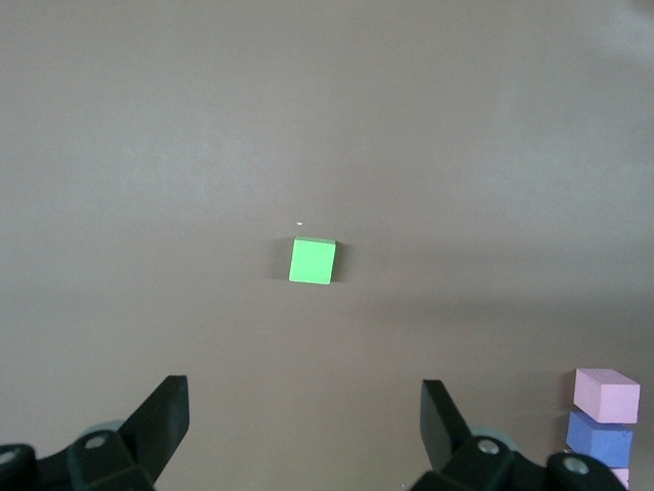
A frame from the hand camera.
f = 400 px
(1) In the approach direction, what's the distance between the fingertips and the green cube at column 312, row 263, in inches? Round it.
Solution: 16
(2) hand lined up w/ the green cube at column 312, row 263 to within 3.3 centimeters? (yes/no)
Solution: Yes.
